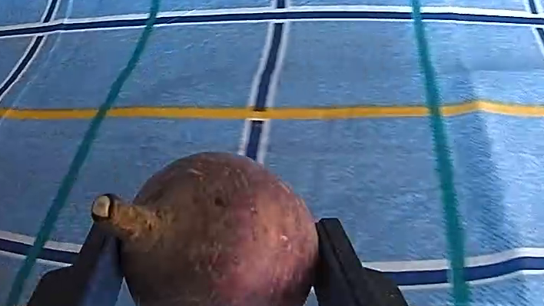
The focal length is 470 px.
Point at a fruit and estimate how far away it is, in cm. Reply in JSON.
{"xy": [218, 242], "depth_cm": 9.2}
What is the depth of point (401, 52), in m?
0.226
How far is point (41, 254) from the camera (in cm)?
17.1
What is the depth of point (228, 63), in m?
0.242
